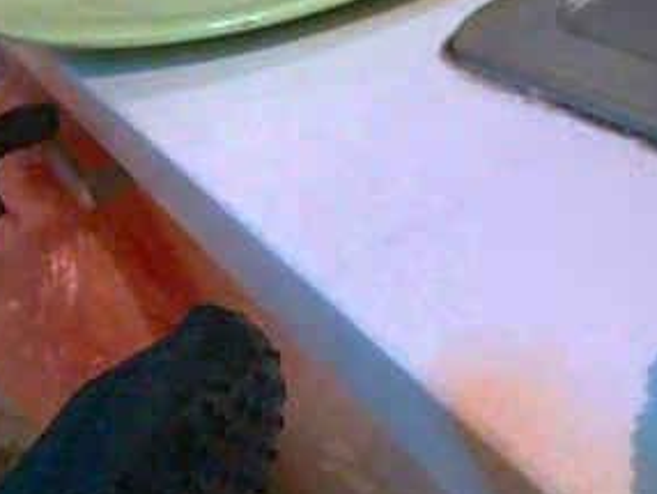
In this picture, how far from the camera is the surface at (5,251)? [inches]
20.2 in
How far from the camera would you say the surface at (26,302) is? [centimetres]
50.2 cm
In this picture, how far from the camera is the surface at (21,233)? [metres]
0.505 m
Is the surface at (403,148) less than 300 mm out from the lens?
Yes
